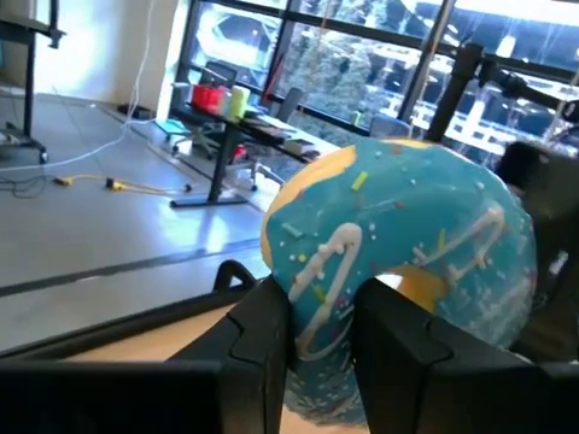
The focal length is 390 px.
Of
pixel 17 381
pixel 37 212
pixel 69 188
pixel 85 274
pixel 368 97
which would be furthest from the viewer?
pixel 368 97

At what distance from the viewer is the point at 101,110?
204.32 inches

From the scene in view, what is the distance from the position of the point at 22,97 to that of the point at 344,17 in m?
3.54

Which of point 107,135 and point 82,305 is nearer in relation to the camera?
point 82,305

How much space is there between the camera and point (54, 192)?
2.86 metres

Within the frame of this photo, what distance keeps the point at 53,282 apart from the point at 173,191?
1.71 meters

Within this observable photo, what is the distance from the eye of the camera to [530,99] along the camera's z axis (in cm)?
109.0

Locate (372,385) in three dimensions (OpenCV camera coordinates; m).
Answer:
(0.018, 0.037, 0.086)

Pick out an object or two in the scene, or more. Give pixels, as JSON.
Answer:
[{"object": "ring", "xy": [321, 306]}]

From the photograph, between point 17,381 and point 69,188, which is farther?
point 69,188

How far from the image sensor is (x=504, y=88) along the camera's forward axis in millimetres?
1034

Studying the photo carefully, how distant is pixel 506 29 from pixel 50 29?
3.43 meters

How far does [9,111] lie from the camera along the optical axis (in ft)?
12.37

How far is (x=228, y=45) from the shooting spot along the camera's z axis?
15.950 ft

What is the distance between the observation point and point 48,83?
4599 millimetres

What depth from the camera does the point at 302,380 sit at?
0.314 feet

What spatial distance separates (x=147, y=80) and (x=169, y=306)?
5394 mm

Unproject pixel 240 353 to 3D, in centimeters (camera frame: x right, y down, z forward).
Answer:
(-0.8, 2.2, 6.1)
